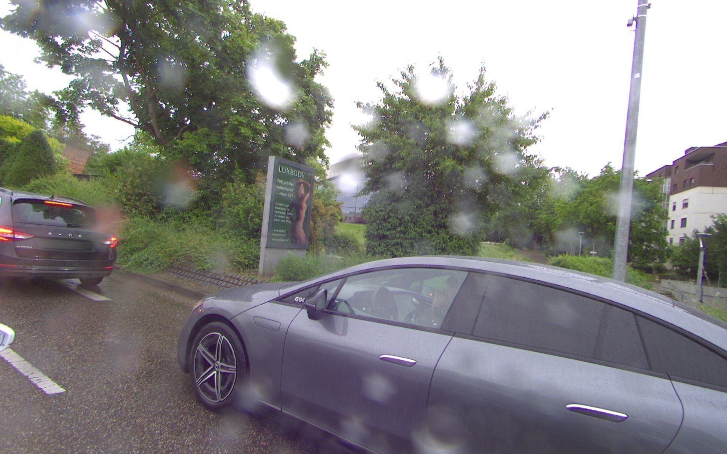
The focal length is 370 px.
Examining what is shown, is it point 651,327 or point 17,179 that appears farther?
point 17,179

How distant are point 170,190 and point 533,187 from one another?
976 cm

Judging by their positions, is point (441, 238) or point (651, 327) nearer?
point (651, 327)

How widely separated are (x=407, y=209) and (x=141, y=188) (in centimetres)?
858

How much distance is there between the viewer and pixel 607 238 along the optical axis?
123ft

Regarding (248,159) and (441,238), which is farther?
(248,159)

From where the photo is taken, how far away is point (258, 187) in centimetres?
1042

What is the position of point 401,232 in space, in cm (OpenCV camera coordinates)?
(73, -10, 736)

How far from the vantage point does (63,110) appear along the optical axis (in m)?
13.5

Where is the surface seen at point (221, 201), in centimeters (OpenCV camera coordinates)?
(-423, -102, 1100)

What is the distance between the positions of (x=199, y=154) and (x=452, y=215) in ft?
24.9

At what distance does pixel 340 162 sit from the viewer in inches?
2383

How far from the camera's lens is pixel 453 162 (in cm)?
632

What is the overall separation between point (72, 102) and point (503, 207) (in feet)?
51.0

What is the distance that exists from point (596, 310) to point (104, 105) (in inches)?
646

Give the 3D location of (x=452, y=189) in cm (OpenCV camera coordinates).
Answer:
(170, -89, 724)

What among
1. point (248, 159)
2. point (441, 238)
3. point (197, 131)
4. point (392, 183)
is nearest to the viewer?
point (441, 238)

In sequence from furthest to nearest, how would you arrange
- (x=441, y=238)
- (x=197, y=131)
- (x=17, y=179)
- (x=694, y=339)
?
(x=17, y=179) → (x=197, y=131) → (x=441, y=238) → (x=694, y=339)

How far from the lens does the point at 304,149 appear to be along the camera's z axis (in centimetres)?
1454

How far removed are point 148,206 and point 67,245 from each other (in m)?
6.22

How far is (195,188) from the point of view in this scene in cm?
1076

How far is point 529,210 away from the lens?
761 cm

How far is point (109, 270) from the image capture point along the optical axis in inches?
244
